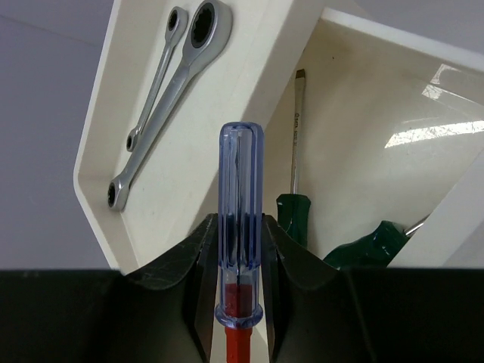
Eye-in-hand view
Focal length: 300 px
From the viewpoint of this photo, the blue-handled screwdriver at pixel (240, 189) is 5 in away.
